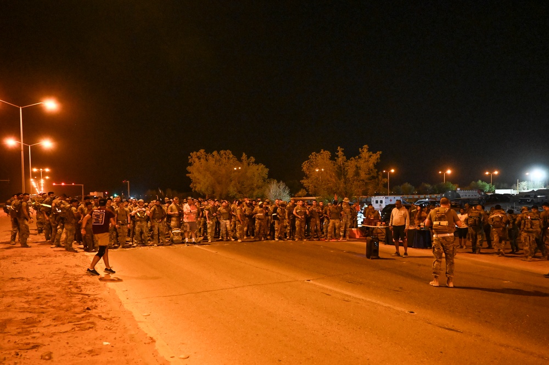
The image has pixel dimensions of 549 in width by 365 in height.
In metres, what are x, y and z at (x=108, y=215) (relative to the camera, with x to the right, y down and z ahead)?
(-4.23, 0.85, 10.15)

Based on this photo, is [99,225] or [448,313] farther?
[99,225]

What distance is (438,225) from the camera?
9.28 metres

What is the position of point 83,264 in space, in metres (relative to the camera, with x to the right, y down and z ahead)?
(-5.48, 2.36, 11.42)

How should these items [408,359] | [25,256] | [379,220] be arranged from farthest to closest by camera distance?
[379,220] > [25,256] > [408,359]

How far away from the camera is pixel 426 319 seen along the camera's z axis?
6.54 m

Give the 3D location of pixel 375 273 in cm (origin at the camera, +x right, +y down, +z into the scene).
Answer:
(266, 238, 1047)

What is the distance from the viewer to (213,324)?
6.26m

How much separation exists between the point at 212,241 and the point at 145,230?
2.98 meters

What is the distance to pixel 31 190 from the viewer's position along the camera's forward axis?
1661 inches

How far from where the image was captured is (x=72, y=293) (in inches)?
312

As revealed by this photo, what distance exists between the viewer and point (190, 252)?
1425 centimetres

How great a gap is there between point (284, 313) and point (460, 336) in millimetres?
2749

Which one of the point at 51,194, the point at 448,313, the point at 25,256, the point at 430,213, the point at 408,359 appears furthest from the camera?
the point at 51,194

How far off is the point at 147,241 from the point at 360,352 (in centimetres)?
1312

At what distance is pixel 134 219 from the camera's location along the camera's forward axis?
17234 millimetres

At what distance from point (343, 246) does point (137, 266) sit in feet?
26.7

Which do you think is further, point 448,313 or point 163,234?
point 163,234

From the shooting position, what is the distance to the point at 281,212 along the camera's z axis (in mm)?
18562

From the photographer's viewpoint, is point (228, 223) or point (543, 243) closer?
point (543, 243)

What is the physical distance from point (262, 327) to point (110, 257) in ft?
29.3

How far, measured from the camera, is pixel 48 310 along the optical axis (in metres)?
6.66

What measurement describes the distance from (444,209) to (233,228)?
37.9ft
